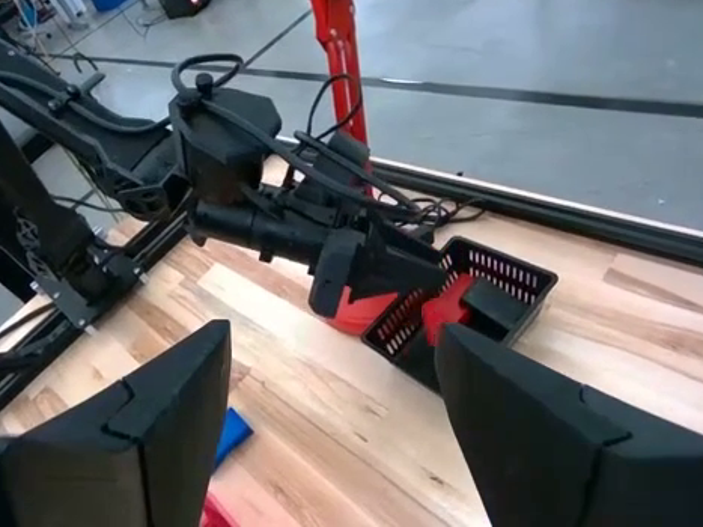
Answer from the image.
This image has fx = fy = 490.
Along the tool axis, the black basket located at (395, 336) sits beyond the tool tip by 0.338 m.
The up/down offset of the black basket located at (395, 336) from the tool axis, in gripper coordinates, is 0.191 m down.
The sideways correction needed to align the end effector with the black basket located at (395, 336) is 0.094 m to the right.
